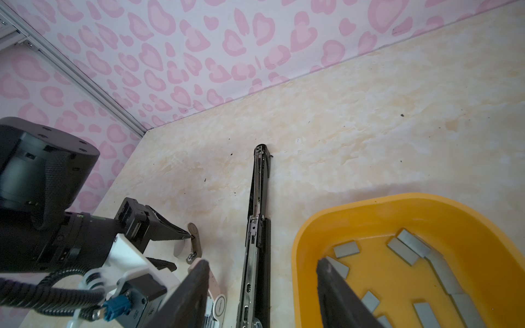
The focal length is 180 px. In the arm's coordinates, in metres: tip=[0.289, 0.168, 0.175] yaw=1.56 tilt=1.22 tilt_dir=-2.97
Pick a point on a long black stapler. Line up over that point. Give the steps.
Long black stapler: at (257, 227)
Going straight down, the gripper lands at: (324, 302)
Offset right in the picture ≈ -0.070 m
Offset up in the picture ≈ 0.084 m
Picture right, in the arm's axes = (cos(yaw), sin(yaw)) = (cos(1.56), sin(1.56)) = (0.011, 1.000)
Picture up, in the arm's axes = (-sin(yaw), cos(yaw)) = (-1.000, 0.011)
Move = offset right × picture right + offset up × picture up = -0.070 × (0.011, 1.000) + 0.084 × (-1.000, 0.011) = (-0.085, -0.069) m
New position = tip + move = (0.289, 0.168) + (-0.085, -0.069) = (0.204, 0.099) m
Distance to move = √((-0.085)² + (-0.069)²) = 0.109 m
Lined up before moving (within 0.02 m)? 0.109 ≥ 0.02, so no
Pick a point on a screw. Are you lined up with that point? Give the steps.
Screw: at (196, 241)
Going straight down, the gripper lands at: (324, 302)
Offset right in the picture ≈ -0.201 m
Offset up in the picture ≈ 0.092 m
Picture right, in the arm's axes = (cos(yaw), sin(yaw)) = (cos(1.56), sin(1.56)) = (0.011, 1.000)
Picture up, in the arm's axes = (-sin(yaw), cos(yaw)) = (-1.000, 0.011)
Move = offset right × picture right + offset up × picture up = -0.201 × (0.011, 1.000) + 0.092 × (-1.000, 0.011) = (-0.094, -0.200) m
New position = tip + move = (0.289, 0.168) + (-0.094, -0.200) = (0.195, -0.032) m
Distance to move = √((-0.094)² + (-0.200)²) = 0.221 m
Lined up (within 0.02 m)? 0.221 ≥ 0.02, so no
